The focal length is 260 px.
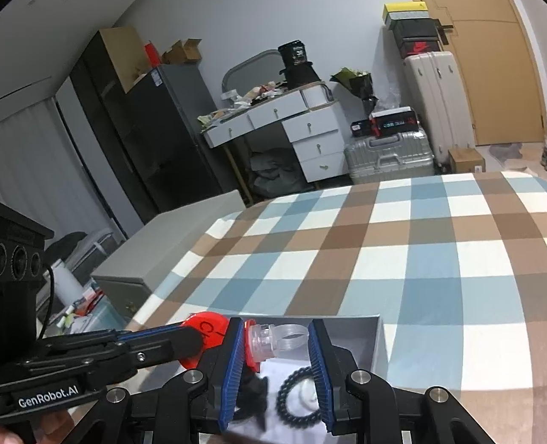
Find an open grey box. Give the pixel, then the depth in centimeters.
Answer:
(377, 338), 13.7 centimeters

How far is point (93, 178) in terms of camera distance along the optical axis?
8.706 ft

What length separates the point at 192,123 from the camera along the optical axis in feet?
6.218

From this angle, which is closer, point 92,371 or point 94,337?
point 92,371

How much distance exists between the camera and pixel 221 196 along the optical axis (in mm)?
708

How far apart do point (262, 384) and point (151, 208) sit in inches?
107.66

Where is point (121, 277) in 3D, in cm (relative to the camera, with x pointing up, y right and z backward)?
(-11.4, -34.0, -50.6)

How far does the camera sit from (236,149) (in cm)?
210.0

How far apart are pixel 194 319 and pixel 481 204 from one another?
0.398m

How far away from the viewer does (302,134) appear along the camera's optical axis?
5.330 ft

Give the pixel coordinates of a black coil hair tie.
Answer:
(297, 394)

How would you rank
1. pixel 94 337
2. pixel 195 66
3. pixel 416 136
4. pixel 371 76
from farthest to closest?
pixel 195 66 → pixel 371 76 → pixel 416 136 → pixel 94 337

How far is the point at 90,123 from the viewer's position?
7.389 ft

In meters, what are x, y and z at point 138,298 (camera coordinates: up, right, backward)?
(-0.159, -0.298, -0.503)

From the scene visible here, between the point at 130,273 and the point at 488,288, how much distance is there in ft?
1.963

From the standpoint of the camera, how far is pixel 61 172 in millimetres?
2505

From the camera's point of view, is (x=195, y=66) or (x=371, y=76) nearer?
(x=371, y=76)

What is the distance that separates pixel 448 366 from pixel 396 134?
1.292 m

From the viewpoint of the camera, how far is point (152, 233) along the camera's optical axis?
70.7 cm
